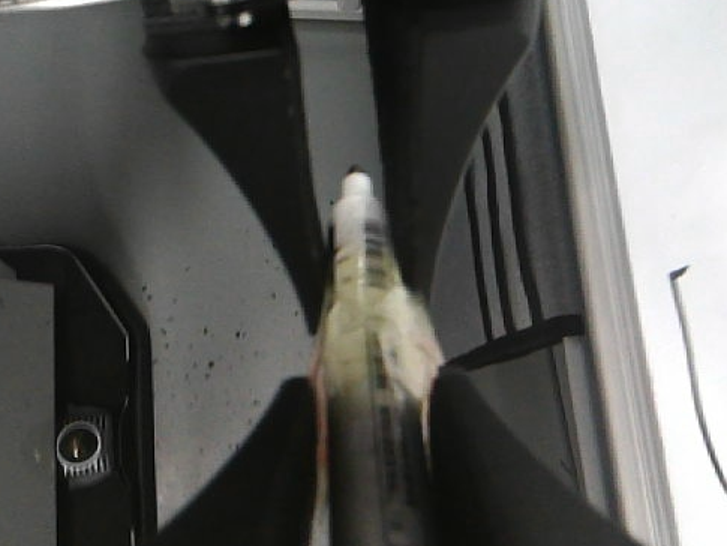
Could you check if the spot at 65,434 is closer to the camera than 0.5 m? True or false?
Answer:
False.
Depth estimate for the spot at 203,476, please. No need to be exact.
Answer:
Approx. 1.05 m.
Is it more than 0.07 m from the camera to the spot at 498,62? True or false?
Answer:
True.
